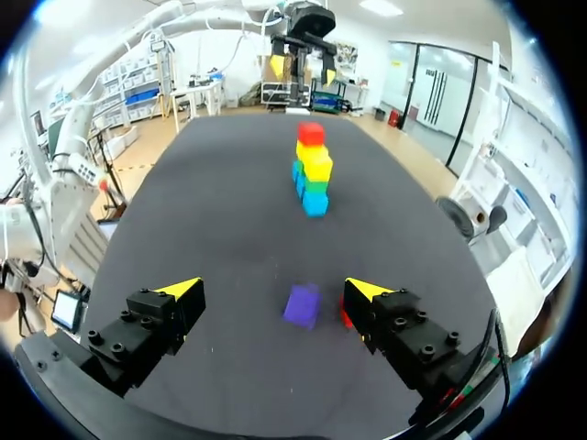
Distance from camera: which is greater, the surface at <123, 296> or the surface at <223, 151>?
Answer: surface at <223, 151>
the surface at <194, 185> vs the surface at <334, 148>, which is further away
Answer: surface at <334, 148>
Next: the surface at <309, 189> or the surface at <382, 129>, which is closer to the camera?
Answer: surface at <309, 189>
